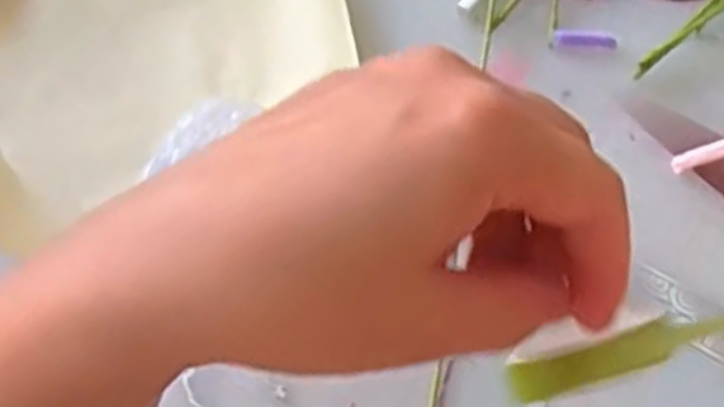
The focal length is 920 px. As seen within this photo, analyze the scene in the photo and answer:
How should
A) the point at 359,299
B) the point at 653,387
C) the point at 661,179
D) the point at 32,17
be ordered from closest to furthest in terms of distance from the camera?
the point at 359,299, the point at 653,387, the point at 661,179, the point at 32,17

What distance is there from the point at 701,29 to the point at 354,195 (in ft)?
0.967

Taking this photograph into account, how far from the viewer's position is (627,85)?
0.412 metres

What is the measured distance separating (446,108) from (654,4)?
284 mm

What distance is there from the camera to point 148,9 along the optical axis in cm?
43.9

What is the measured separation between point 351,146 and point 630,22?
0.284 meters

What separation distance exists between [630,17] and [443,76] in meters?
0.263

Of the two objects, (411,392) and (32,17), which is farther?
(32,17)

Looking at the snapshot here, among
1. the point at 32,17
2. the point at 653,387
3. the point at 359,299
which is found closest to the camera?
the point at 359,299

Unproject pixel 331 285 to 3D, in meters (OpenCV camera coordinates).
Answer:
(-0.006, 0.016, 0.185)

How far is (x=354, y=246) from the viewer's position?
184 millimetres

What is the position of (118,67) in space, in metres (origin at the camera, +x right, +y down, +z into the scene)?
(-0.111, -0.062, 0.424)

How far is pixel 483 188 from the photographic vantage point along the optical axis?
0.194 m

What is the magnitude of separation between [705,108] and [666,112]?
0.060ft

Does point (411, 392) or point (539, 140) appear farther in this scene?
point (411, 392)

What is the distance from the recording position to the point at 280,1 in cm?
43.1

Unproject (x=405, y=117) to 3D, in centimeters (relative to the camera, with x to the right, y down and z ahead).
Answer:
(0.9, -1.8, 19.5)

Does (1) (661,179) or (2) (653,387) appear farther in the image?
(1) (661,179)

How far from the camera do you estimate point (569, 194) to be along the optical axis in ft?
0.691

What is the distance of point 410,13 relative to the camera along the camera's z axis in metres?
0.435

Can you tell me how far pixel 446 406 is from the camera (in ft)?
1.136

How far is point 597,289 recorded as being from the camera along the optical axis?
0.760 ft
